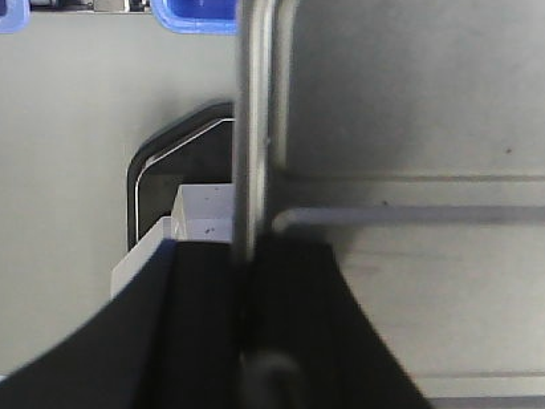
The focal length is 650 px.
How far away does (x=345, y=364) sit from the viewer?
0.283 feet

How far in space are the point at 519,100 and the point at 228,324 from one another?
2.70 inches

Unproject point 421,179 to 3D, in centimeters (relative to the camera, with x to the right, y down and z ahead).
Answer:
(2.8, -0.5, 12.7)

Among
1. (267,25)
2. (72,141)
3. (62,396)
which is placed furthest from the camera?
(72,141)

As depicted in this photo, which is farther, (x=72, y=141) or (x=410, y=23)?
(x=72, y=141)

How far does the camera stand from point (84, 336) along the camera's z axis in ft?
0.280

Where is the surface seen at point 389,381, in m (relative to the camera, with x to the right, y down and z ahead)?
(0.014, 0.021, 0.083)

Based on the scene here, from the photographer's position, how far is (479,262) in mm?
135

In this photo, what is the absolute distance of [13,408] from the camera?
6.7 centimetres

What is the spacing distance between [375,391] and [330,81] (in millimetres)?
56

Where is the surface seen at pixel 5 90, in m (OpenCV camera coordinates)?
(-0.399, -0.169, 0.956)

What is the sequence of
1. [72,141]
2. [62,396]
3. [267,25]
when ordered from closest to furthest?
[62,396] → [267,25] → [72,141]

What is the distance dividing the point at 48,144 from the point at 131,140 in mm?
131

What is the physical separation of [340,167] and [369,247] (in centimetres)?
1.7

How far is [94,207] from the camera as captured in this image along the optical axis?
997mm

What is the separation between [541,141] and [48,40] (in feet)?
3.173

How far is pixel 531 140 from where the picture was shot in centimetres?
12.7

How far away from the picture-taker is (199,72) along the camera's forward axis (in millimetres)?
1062

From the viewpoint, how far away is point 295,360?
0.087 metres

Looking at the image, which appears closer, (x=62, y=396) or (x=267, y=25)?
(x=62, y=396)

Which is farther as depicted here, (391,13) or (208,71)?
(208,71)

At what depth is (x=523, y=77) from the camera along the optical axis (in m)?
0.122

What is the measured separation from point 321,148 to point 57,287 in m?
0.984
